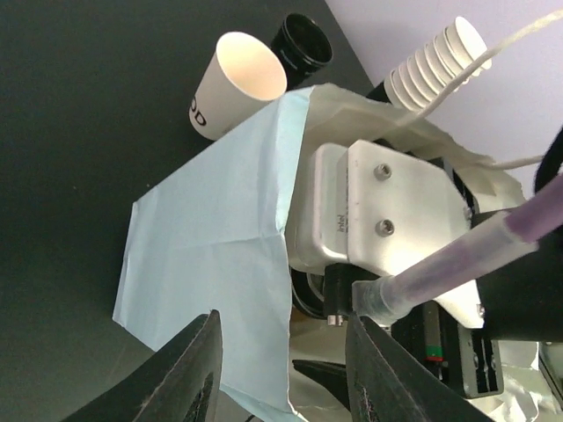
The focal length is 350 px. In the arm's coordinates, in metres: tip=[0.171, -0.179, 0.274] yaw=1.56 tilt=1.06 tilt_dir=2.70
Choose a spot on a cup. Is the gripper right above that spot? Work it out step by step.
Cup: at (259, 83)
Spot straight below the gripper: (98, 366)
Offset right in the image ≈ 0.088 m
Offset up in the image ≈ 0.309 m
Image right, in the arm's axes = (cos(yaw), sin(yaw)) = (cos(1.56), sin(1.56)) = (0.011, 1.000)
Image up, in the arm's axes = (-sin(yaw), cos(yaw)) = (-1.000, 0.011)
Move = offset right × image right + offset up × image up = 0.088 × (0.011, 1.000) + 0.309 × (-1.000, 0.011) = (-0.308, 0.091) m
Target = tip + move = (0.171, -0.179) + (-0.308, 0.091) = (-0.137, -0.088) m
Length of the move = √((-0.308)² + 0.091²) = 0.321 m
Lined up (within 0.02 m)? 0.321 ≥ 0.02, so no
